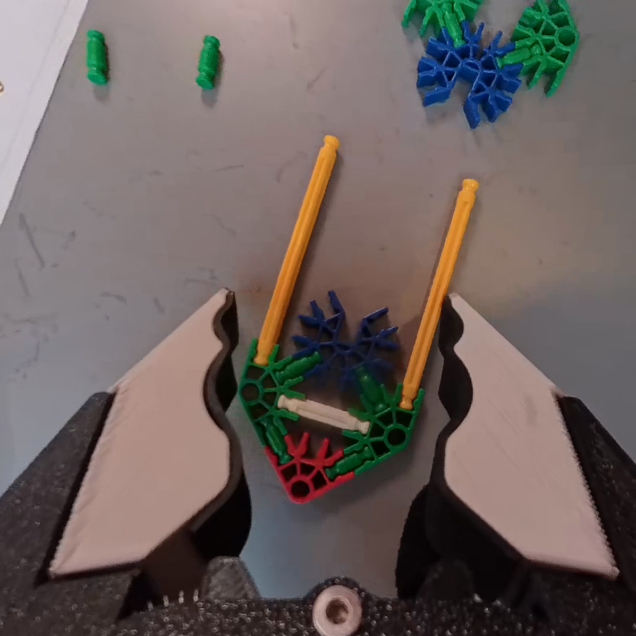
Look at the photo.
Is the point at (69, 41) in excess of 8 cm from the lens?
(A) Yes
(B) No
(A) Yes
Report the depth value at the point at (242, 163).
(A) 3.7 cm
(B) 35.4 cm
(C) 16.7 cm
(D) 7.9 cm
(C) 16.7 cm
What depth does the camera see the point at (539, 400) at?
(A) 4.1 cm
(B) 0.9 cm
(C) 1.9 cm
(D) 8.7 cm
(D) 8.7 cm
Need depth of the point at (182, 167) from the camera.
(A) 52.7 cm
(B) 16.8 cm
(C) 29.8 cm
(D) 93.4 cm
(B) 16.8 cm
